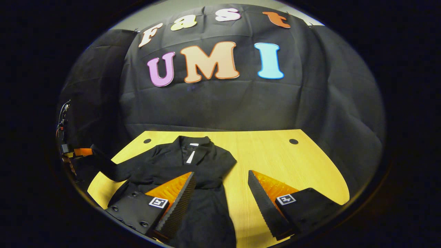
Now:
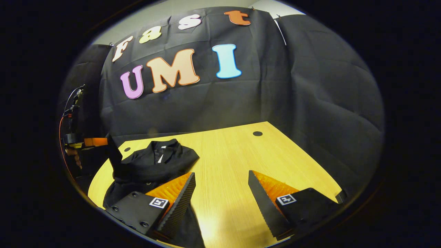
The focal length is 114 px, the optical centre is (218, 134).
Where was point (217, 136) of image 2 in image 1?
[253, 139]
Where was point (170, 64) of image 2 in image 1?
[208, 55]
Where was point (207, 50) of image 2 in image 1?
[249, 46]
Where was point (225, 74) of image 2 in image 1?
[267, 74]
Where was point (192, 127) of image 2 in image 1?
[224, 125]
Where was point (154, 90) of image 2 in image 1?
[186, 80]
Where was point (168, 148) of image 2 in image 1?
[200, 147]
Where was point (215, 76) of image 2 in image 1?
[257, 74]
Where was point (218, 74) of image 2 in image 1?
[260, 73]
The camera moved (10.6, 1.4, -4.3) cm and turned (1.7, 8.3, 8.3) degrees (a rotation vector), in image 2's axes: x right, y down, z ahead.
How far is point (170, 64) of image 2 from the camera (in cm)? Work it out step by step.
Same point in image 1: (208, 55)
Lens distortion: too large to triangulate
Depth ~ 59.6 cm
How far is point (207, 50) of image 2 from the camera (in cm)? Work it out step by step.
Same point in image 1: (249, 46)
Lens distortion: too large to triangulate
Depth ~ 55.8 cm
